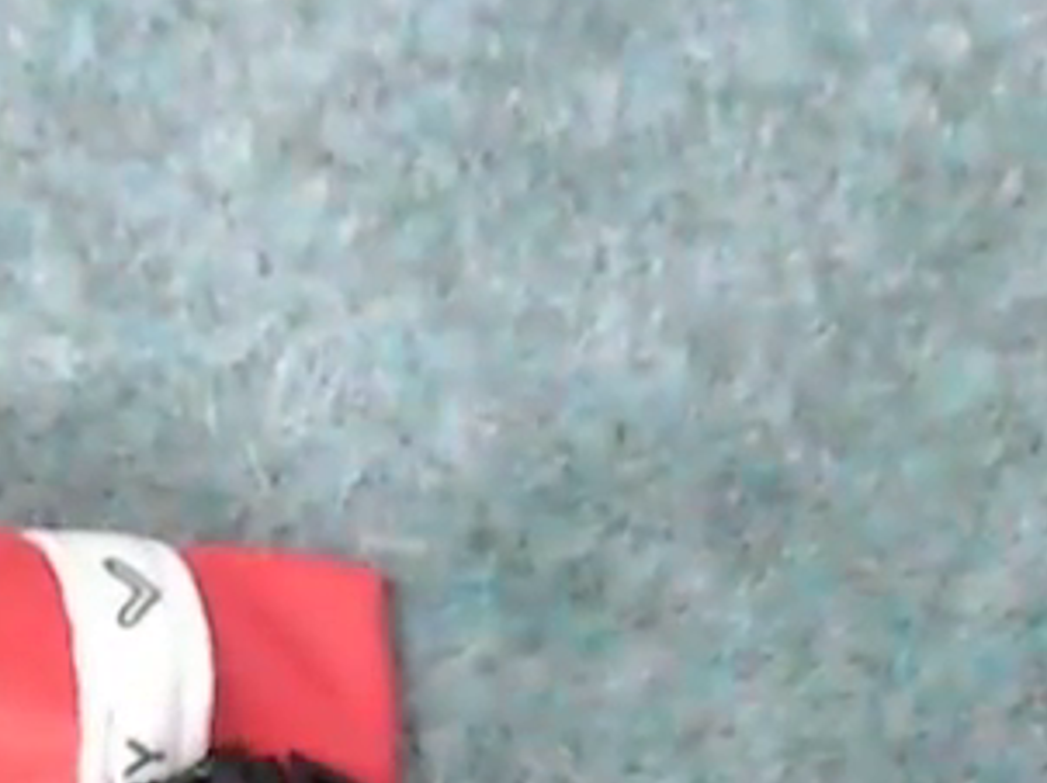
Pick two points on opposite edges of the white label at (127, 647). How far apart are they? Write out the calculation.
Real span: about 2.0 cm
Opposite edges: (109, 532), (149, 782)
Span in the image = sqrt((149 - 109)^2 + (782 - 532)^2) = 253 px
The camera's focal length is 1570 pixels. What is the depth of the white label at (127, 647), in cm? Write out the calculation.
Depth = focal length * real span / span in the image = 1570 * 2.0 / 253 = 12.4 cm
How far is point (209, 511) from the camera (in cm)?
12.5
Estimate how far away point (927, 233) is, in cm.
12.1
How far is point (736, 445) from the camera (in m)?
0.12
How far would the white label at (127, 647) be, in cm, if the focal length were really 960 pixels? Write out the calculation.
Depth = focal length * real span / span in the image = 960 * 2.0 / 253 = 7.6 cm
